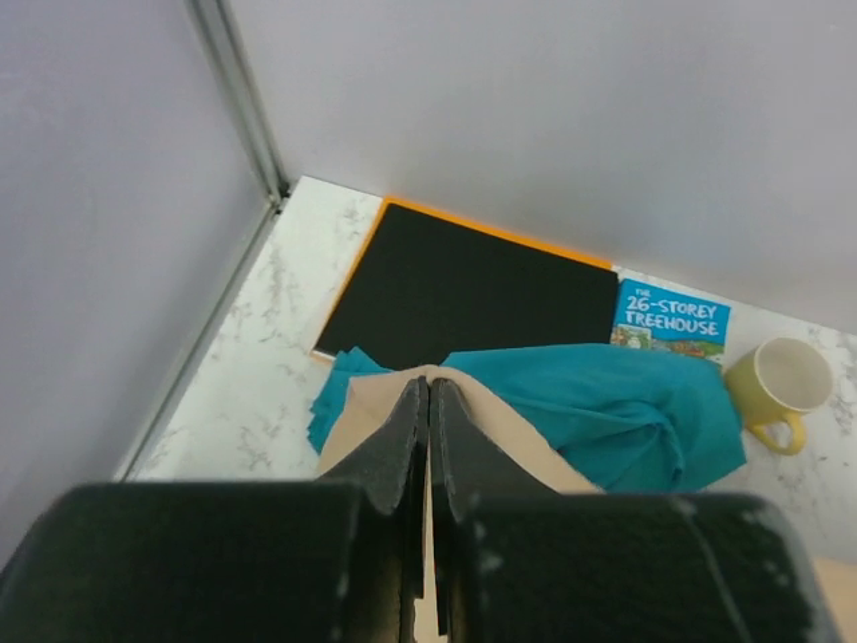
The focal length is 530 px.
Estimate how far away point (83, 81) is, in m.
0.409
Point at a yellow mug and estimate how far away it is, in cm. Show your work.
Pixel: (781, 381)
Endpoints: (747, 427), (820, 354)
Span in pixels = √((820 − 747)² + (427 − 354)²) = 103 px
Actual span ≈ 10.3 cm
Depth = focal length × actual span ÷ span in pixels = 530 × 10.3 ÷ 103 = 53.0 cm
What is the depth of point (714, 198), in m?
0.532
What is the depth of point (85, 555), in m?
0.031
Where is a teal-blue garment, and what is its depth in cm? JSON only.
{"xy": [644, 421], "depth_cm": 51.9}
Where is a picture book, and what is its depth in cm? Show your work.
Pixel: (656, 318)
Endpoints: (617, 310), (726, 331)
Span in pixels = √((726 − 617)² + (331 − 310)²) = 111 px
Actual span ≈ 12.9 cm
Depth = focal length × actual span ÷ span in pixels = 530 × 12.9 ÷ 111 = 61.6 cm
